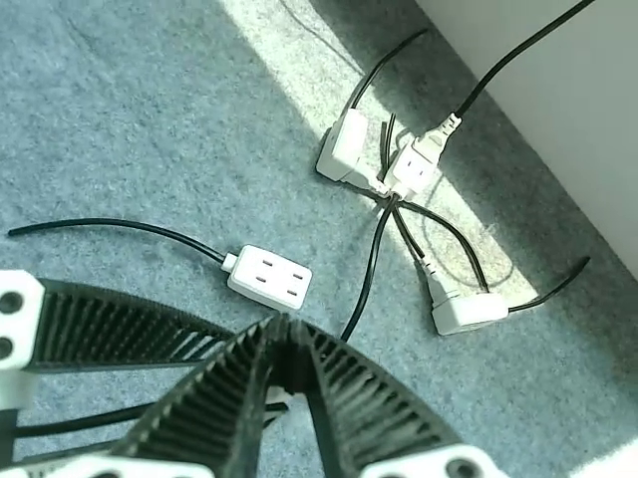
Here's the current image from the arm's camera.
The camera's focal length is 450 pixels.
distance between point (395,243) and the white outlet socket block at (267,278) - 10 cm
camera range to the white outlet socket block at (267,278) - 26 cm
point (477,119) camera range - 36 cm
